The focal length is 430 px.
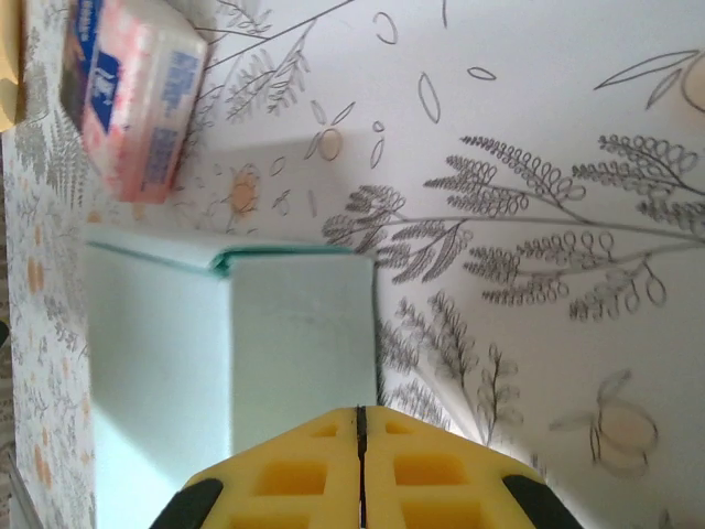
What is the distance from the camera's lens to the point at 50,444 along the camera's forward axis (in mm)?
414

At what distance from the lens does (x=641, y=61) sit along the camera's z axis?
0.240 feet

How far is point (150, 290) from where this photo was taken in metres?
0.119

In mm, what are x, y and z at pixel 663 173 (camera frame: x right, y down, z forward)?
(52, -15, 72)

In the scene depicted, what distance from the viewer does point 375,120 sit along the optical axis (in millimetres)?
115

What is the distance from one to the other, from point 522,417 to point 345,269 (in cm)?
5.3

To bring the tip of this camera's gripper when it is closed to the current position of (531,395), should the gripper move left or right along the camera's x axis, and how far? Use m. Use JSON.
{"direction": "right", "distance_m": 0.036}

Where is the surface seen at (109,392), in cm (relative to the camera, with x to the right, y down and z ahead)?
(-8.7, 4.6, 15.1)

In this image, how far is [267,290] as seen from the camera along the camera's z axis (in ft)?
0.319

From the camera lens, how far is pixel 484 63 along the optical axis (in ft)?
0.305

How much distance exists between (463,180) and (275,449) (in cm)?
6.8

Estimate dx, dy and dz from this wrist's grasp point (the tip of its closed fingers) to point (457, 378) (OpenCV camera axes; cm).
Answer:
(2.3, -0.9, 0.8)

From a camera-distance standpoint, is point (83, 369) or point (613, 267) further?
point (83, 369)

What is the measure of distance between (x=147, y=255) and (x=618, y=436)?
119 mm

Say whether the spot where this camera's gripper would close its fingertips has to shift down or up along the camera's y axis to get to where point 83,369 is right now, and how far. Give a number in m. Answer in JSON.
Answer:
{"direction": "down", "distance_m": 0.044}

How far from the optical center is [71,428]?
357mm

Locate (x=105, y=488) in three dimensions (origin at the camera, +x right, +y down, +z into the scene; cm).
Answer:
(-9.5, 8.5, 16.0)

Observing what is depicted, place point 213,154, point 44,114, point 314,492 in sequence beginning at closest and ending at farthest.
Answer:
1. point 314,492
2. point 213,154
3. point 44,114

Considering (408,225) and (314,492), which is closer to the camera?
(314,492)

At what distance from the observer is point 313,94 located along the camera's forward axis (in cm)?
13.1

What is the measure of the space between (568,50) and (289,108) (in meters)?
0.085

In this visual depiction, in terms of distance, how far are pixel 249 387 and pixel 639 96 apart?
3.74 inches

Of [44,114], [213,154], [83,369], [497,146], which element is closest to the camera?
[497,146]

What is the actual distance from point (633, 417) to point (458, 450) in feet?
0.112

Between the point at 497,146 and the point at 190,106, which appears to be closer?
the point at 497,146

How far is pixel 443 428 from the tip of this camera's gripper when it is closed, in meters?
0.024

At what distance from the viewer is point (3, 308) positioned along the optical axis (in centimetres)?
56.8
